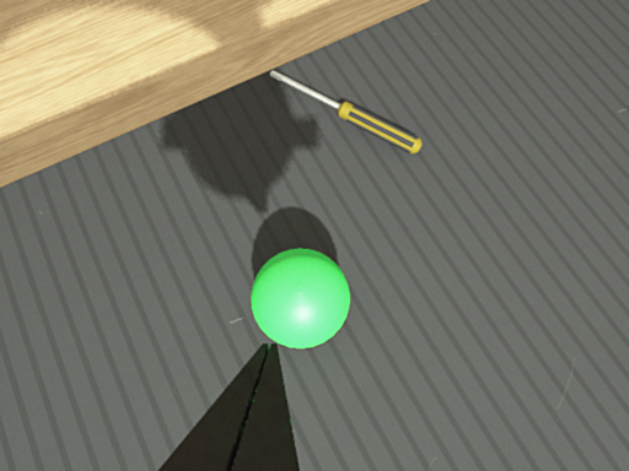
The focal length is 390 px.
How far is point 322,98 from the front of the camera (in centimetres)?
29.6

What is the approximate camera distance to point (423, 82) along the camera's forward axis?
1.025 ft

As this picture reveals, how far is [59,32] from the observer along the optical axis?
3.606 feet

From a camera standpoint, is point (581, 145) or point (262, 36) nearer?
point (581, 145)

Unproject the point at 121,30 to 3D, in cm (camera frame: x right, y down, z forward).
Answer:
(-55.1, -58.6, 110.5)

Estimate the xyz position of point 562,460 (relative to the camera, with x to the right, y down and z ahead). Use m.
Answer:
(0.147, 0.134, 0.231)

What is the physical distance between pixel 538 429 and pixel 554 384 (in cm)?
3.0

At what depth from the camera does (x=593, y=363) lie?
0.25 metres

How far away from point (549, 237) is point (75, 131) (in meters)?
1.10

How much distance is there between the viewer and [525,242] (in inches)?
10.73

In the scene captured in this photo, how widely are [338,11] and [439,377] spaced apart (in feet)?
3.83

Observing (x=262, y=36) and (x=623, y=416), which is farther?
(x=262, y=36)

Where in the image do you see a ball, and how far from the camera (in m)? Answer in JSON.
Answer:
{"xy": [300, 298], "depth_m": 0.201}

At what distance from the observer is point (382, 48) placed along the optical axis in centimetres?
32.2

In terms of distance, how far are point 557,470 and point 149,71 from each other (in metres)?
1.18

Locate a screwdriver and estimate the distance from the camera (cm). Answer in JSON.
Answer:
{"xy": [361, 118], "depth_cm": 28.7}

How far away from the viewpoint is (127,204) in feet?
0.91

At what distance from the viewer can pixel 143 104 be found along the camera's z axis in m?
1.03

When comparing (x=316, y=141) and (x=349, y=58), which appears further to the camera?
(x=349, y=58)
